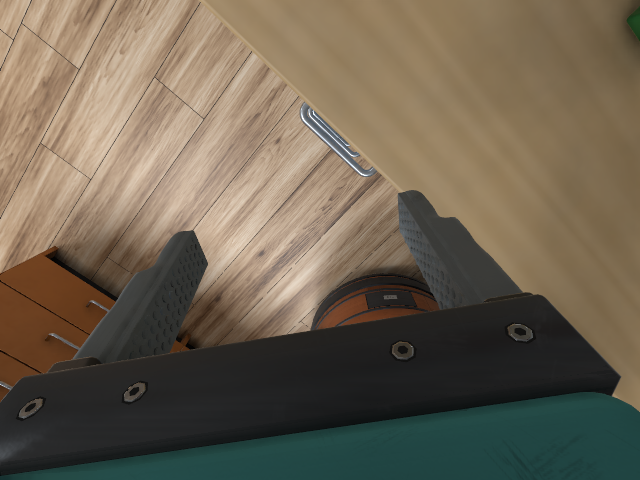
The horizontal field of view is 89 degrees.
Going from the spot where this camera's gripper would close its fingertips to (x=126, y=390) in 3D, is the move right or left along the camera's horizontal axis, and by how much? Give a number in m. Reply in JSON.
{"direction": "left", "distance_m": 0.027}

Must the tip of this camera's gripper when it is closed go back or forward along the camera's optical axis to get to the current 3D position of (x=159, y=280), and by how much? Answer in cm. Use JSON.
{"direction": "back", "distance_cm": 3.5}

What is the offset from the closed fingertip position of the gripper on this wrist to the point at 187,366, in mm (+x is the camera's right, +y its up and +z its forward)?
(-16, -30, -88)

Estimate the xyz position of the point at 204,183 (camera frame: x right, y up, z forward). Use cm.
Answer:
(-43.0, 21.1, 120.6)

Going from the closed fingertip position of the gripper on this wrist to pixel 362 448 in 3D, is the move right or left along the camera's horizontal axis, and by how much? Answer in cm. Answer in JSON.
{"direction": "right", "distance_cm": 1.6}

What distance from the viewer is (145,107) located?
1.109 meters

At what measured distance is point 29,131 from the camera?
3.760 ft

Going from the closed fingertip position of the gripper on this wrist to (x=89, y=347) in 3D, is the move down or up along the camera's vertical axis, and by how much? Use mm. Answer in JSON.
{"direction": "down", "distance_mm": 35}

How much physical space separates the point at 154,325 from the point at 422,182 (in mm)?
267

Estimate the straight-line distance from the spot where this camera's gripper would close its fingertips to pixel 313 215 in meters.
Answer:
1.097

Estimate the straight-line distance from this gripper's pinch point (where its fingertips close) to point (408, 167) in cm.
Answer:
18.9

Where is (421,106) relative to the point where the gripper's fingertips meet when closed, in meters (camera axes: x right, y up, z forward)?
(0.099, 0.112, 0.131)

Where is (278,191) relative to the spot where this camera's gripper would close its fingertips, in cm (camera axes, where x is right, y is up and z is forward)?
(-14.5, 17.7, 106.0)

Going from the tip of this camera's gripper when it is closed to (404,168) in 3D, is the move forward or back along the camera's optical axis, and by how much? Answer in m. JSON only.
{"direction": "forward", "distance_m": 0.152}

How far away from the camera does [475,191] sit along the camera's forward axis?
1.021ft

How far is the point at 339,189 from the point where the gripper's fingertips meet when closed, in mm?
1072

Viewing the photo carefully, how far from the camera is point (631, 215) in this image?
0.317m

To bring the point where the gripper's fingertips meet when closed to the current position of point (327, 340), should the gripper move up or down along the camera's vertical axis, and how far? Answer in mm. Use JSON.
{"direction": "down", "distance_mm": 24}

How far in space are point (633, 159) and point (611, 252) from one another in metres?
0.094

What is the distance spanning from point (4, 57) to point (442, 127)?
4.804 ft
